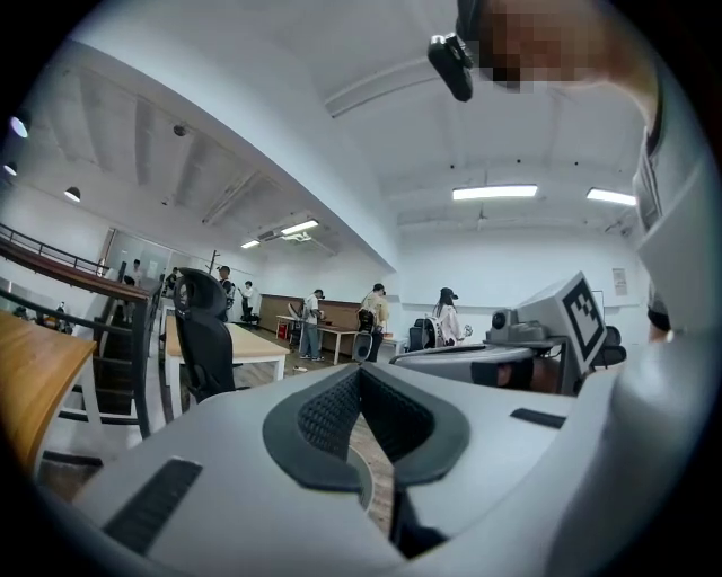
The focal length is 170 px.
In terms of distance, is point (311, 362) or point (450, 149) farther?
point (311, 362)

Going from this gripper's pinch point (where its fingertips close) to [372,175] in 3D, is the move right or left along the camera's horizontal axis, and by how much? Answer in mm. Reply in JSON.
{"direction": "right", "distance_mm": 210}

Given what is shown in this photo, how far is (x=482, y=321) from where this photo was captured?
2834 millimetres

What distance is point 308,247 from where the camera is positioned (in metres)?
5.130

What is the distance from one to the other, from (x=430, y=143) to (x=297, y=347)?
472.1cm

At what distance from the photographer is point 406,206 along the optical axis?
3.174m

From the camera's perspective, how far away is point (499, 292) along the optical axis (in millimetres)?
2787

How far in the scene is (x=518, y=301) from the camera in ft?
8.523

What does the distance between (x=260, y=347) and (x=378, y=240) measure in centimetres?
228.4

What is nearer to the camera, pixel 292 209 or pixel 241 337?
pixel 241 337

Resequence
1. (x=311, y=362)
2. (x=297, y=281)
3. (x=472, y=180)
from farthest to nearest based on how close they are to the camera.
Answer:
(x=297, y=281) > (x=311, y=362) > (x=472, y=180)

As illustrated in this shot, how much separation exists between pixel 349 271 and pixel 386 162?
8.585 feet

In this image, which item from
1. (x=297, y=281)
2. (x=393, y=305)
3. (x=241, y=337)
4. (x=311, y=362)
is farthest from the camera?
(x=297, y=281)

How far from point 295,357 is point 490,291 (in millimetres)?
4091

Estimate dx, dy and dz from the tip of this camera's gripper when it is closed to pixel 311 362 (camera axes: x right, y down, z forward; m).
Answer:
(-0.937, 1.454, 2.970)

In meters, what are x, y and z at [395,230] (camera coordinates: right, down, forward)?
(0.765, -1.176, 3.514)

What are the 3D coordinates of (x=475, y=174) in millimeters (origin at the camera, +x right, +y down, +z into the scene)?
(1780, -1713, 2044)

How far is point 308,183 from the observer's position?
140.4 centimetres

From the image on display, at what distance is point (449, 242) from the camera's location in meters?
3.368

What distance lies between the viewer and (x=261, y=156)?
1.003 metres

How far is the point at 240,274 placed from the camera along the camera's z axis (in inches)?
203.21

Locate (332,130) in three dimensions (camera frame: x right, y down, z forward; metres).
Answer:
(-0.332, -1.879, 1.622)

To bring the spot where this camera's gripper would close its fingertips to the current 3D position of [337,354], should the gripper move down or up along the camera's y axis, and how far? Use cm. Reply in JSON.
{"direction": "down", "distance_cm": 141.5}

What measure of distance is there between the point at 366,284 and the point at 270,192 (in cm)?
302.2

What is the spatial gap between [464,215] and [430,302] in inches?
75.62

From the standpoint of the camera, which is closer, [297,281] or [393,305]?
[393,305]

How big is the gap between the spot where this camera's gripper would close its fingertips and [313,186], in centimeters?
173.4
